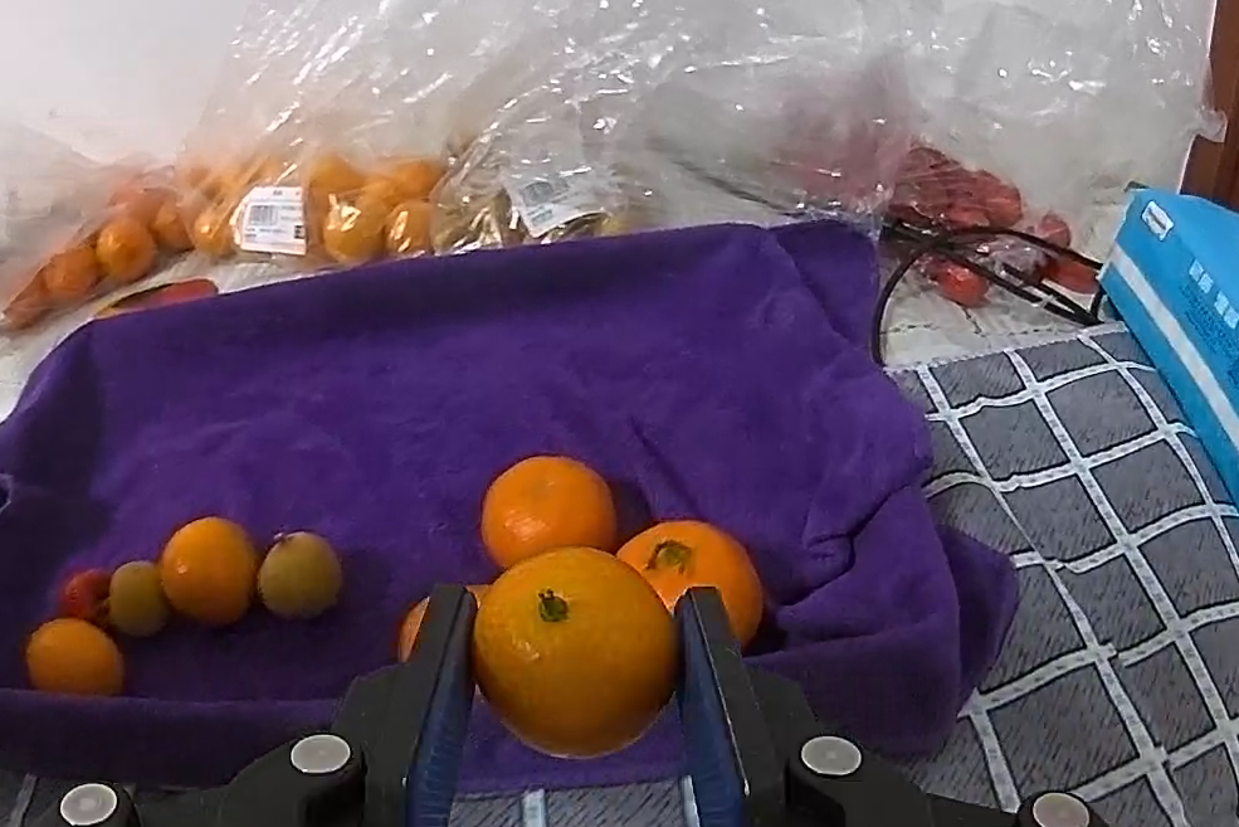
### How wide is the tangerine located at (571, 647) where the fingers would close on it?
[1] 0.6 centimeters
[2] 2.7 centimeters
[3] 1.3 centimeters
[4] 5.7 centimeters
[2]

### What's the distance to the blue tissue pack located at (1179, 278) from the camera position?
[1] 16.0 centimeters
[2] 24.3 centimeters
[2]

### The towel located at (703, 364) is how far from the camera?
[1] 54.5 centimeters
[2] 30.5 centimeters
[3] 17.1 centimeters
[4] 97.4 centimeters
[2]

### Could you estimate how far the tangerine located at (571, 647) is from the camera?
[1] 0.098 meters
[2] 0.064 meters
[1]

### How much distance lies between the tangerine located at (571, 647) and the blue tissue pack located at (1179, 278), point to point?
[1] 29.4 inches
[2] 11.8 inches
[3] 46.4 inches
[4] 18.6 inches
[2]

